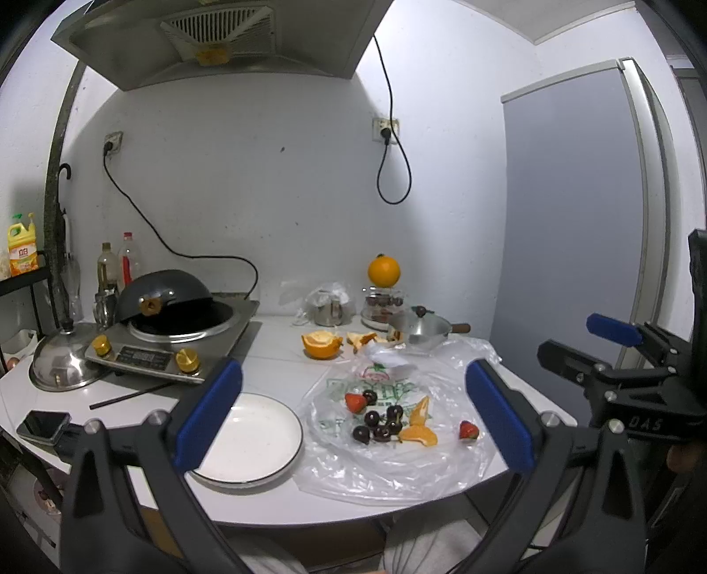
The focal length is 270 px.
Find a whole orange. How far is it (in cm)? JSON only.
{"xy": [384, 270], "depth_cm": 75.1}
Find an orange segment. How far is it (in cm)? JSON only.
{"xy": [418, 433], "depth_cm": 35.2}
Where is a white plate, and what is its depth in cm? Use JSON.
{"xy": [256, 443], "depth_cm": 31.4}
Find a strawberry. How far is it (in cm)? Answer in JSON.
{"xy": [467, 429], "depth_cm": 33.3}
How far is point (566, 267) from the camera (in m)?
0.53
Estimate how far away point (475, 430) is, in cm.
32.9
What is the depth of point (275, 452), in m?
0.30
